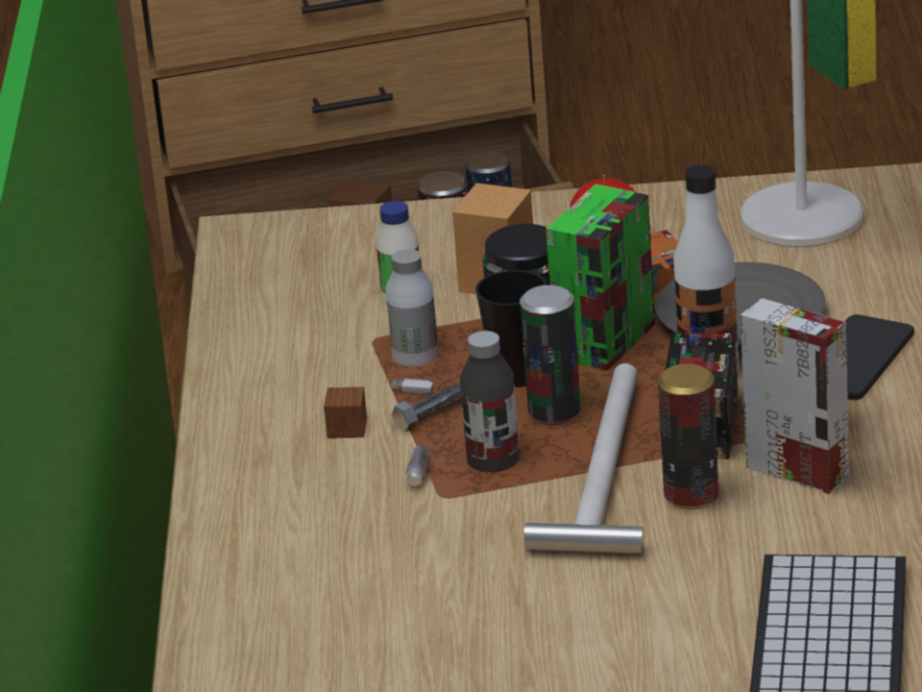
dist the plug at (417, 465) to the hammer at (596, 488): 0.19 metres
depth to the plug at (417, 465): 3.30 metres
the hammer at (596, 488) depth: 3.23 metres
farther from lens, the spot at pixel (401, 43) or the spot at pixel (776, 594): the spot at pixel (401, 43)
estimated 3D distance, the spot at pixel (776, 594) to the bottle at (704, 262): 0.42 metres
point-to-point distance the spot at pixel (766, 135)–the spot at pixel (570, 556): 2.21 metres
